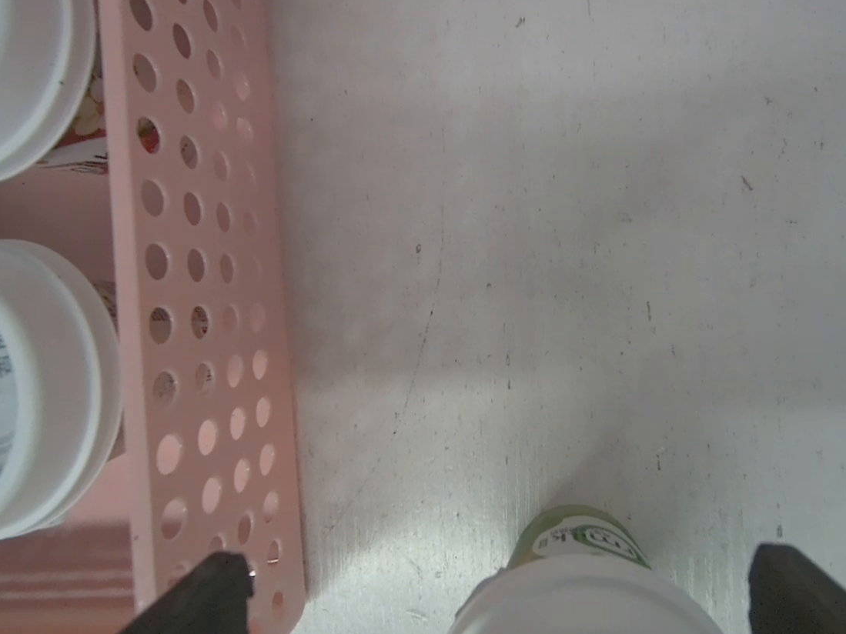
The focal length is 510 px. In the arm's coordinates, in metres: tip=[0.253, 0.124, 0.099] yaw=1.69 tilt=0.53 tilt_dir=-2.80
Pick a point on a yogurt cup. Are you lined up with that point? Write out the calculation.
Yogurt cup: pixel (575, 633)
Going straight down, the gripper lands at: (509, 441)
Offset right in the picture ≈ 0.016 m
Offset up in the picture ≈ -0.013 m
Picture right, in the arm's axes = (cos(yaw), sin(yaw)) = (cos(1.69), sin(1.69)) = (-0.119, 0.993)
Picture up, in the arm's axes = (-sin(yaw), cos(yaw)) = (-0.993, -0.119)
Move = offset right × picture right + offset up × picture up = 0.016 × (-0.119, 0.993) + (-0.013) × (-0.993, -0.119) = (0.011, 0.017) m
Goal = tip + move = (0.253, 0.124) + (0.011, 0.017) = (0.264, 0.141) m
Length of the move = √(0.011² + 0.017²) = 0.02025 m
Lined up (within 0.02 m)? 0.02025 ≥ 0.02, so no
